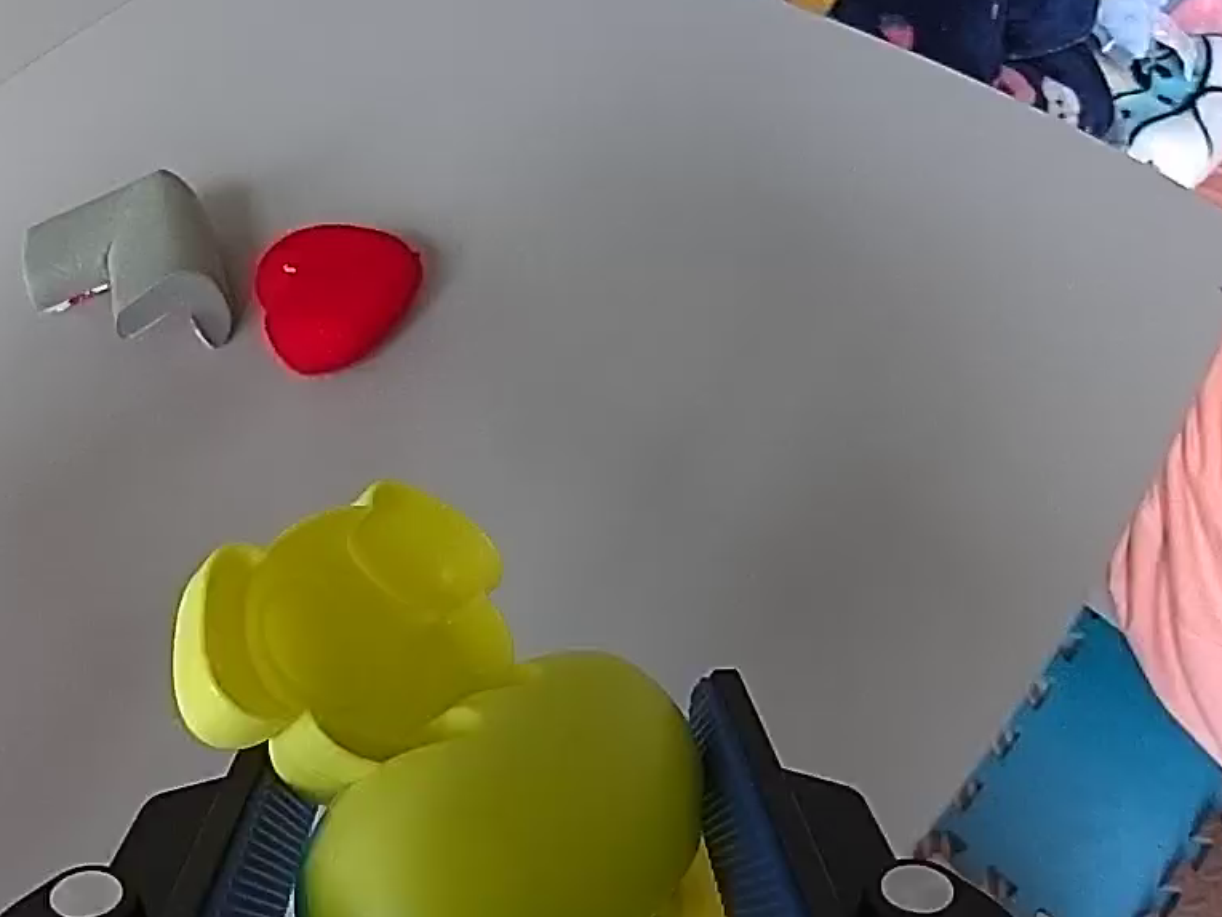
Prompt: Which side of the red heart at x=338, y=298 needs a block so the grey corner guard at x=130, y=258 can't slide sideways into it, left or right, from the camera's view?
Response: left

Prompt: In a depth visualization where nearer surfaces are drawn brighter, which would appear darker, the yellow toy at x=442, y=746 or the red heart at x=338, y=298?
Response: the red heart

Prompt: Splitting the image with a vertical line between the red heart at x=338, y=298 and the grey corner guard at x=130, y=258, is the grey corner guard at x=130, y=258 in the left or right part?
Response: left

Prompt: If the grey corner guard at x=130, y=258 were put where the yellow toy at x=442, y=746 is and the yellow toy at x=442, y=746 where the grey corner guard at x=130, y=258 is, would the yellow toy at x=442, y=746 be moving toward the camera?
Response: no

